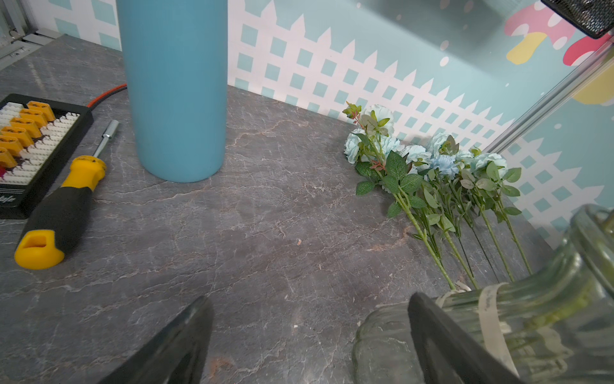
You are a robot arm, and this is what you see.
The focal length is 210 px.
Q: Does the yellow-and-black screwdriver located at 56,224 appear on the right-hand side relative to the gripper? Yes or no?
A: No.
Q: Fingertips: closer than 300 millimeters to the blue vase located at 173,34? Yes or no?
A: Yes.
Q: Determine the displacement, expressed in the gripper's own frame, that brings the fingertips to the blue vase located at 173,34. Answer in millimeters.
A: Left by 103 millimeters, up by 111 millimeters, forward by 131 millimeters.
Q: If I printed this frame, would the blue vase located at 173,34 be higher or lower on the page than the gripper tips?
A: Higher.
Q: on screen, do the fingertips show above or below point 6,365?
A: Above.
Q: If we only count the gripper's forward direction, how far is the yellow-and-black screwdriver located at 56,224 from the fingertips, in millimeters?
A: 79 millimeters.
